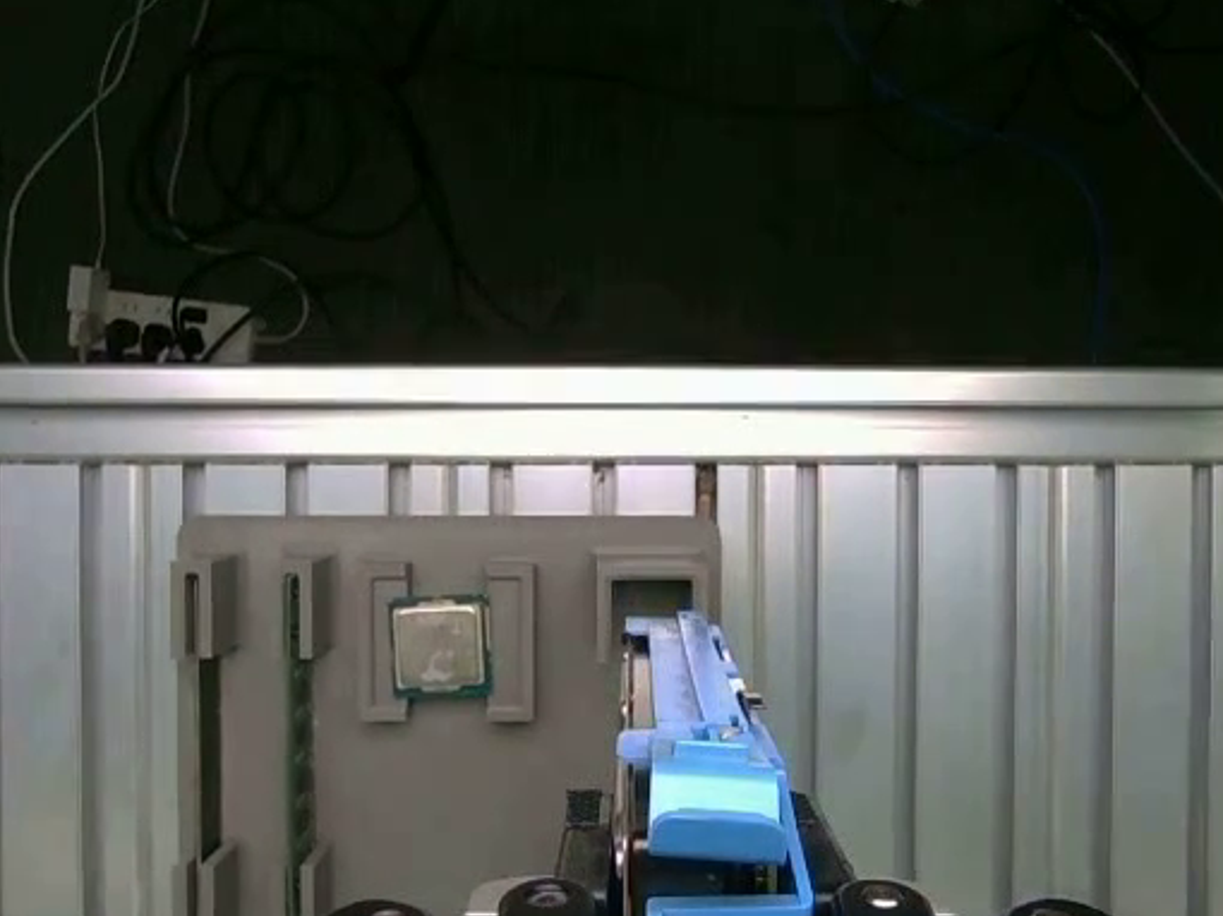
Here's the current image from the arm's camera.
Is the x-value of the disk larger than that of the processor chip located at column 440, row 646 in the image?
yes

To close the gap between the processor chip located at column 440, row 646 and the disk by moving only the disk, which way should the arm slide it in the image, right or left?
left

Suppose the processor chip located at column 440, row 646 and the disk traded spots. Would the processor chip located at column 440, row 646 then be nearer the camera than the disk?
yes

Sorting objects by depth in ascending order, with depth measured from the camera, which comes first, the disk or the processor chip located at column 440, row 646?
the disk

